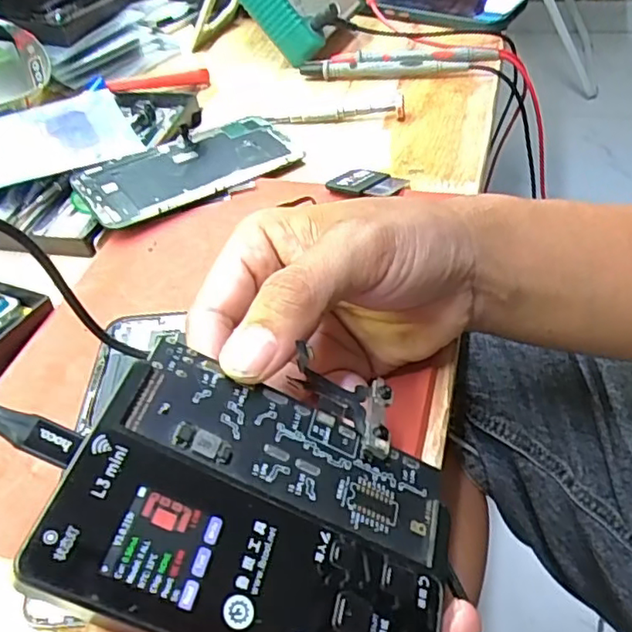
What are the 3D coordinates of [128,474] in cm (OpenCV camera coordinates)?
(-4.7, 4.0, 15.2)

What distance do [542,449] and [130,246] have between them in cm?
26.5

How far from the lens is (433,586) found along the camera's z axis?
0.169 m

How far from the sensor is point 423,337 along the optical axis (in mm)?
245

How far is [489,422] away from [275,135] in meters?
0.234

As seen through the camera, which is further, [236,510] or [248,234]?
[248,234]

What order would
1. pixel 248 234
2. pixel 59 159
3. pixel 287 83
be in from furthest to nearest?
pixel 287 83, pixel 59 159, pixel 248 234

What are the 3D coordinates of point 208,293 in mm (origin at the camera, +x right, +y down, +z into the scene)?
(-38, -8, 211)

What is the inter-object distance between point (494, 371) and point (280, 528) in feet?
0.719

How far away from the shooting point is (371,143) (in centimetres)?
42.9

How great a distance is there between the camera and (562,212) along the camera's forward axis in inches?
10.13

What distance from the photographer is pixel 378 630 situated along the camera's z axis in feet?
0.513

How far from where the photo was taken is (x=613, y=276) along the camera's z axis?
0.847 ft

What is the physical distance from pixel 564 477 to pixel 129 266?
0.906 ft

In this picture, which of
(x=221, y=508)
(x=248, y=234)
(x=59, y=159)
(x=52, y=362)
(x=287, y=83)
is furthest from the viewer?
(x=287, y=83)

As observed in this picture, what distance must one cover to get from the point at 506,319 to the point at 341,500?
4.98 inches

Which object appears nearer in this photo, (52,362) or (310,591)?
(310,591)

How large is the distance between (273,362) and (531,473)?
232 mm

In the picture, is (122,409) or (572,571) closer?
(122,409)

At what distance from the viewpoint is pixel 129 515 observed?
0.147 m

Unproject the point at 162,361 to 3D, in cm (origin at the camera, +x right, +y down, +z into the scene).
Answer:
(-4.5, 1.3, 17.6)

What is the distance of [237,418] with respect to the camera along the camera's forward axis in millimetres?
176

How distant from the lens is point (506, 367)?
0.347m
